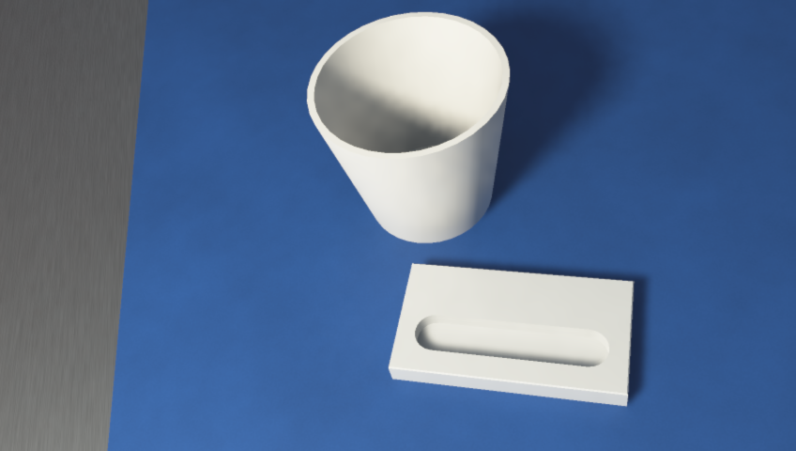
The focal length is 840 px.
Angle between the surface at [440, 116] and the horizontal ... 80°
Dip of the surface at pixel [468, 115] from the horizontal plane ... 80°
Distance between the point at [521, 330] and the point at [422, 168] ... 0.08 meters
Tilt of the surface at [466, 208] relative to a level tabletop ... 80°
